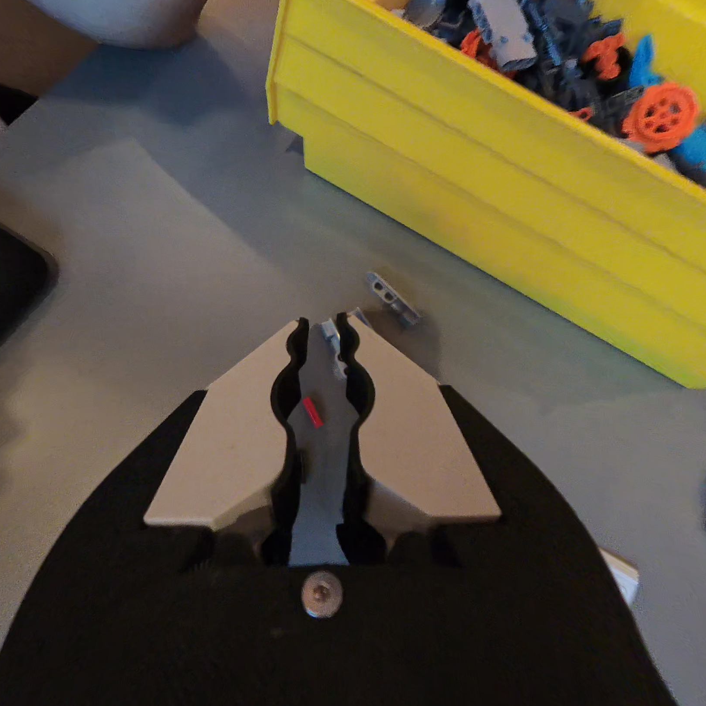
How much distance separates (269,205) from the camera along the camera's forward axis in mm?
200

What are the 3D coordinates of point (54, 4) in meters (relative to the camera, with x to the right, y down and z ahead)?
(-0.155, -0.180, 0.168)

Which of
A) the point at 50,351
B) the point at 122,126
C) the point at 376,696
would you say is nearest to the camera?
the point at 376,696

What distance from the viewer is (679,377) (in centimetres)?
21.6

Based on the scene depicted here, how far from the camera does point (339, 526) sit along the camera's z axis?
17.0cm

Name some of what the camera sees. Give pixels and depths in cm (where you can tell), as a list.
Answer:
- grey table (145, 294): 17.6 cm
- red pin (312, 411): 17.6 cm
- small grey beam (332, 339)

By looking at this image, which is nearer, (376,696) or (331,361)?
(376,696)

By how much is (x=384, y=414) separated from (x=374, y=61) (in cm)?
12.5

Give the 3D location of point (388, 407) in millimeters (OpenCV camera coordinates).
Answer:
(9, 14, 90)

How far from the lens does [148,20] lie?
17.8cm

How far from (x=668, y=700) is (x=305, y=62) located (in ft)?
0.638

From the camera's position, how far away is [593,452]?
20.4cm

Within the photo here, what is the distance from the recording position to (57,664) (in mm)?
41

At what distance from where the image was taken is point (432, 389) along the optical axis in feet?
0.317

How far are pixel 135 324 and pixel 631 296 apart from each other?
241 mm

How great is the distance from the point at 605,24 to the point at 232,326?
0.983 feet

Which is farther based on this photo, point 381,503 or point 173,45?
point 173,45

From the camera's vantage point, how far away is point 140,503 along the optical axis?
6.4 cm
